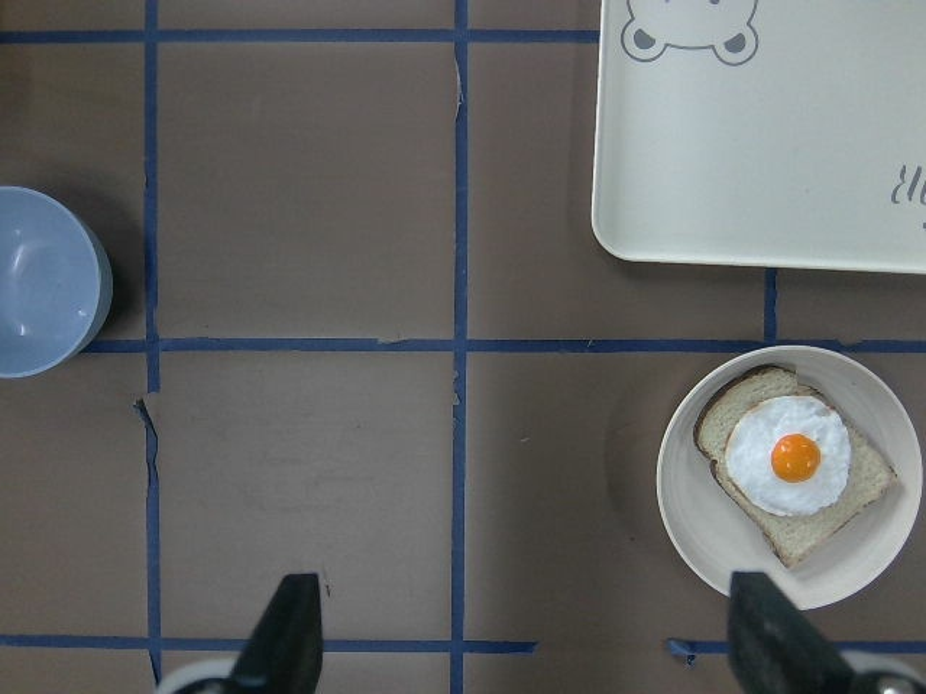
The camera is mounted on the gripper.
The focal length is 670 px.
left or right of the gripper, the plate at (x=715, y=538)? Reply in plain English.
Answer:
Relative to the end effector, the plate at (x=715, y=538) falls on the right.
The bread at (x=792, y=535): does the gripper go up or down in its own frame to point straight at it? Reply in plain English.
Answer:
To aim directly at the bread at (x=792, y=535), the end effector must shift, in its own frame, down.
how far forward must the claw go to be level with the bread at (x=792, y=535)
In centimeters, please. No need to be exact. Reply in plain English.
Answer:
The forward offset of the bread at (x=792, y=535) from the gripper's fingertips along the gripper's pointing direction is 34 cm.
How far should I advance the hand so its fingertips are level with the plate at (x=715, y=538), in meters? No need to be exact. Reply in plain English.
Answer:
The approach-axis offset between the TCP and the plate at (x=715, y=538) is 0.35 m.
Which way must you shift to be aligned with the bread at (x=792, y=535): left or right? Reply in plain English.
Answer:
The bread at (x=792, y=535) lies to the gripper's right.
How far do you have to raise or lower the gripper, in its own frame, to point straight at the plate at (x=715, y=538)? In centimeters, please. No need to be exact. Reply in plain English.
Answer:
For the arm to point straight at the plate at (x=715, y=538), its up/down shift in the gripper's own frame is 13 cm down.
